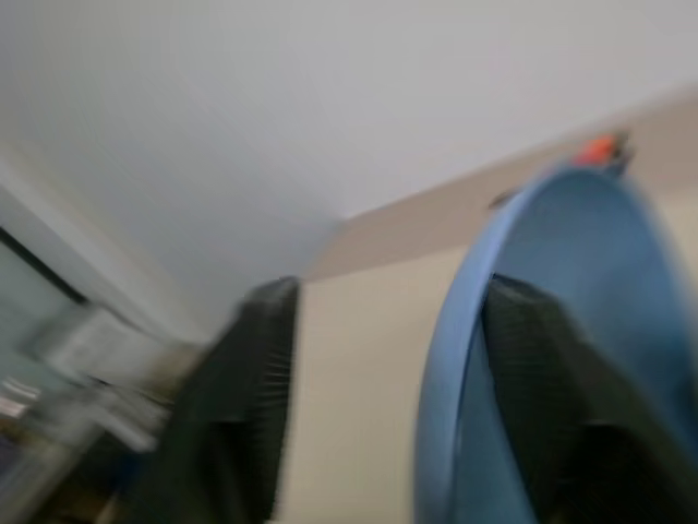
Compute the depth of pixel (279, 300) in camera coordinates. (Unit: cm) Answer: around 8.3 centimeters
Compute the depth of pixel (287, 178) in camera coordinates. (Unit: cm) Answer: around 89.4 centimeters
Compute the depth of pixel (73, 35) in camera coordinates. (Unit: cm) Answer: around 88.2 centimeters
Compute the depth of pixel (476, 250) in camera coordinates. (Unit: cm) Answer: around 10.4 centimeters
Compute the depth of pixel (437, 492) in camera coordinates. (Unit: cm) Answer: around 7.7 centimeters
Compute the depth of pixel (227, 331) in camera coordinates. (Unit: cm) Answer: around 7.5 centimeters
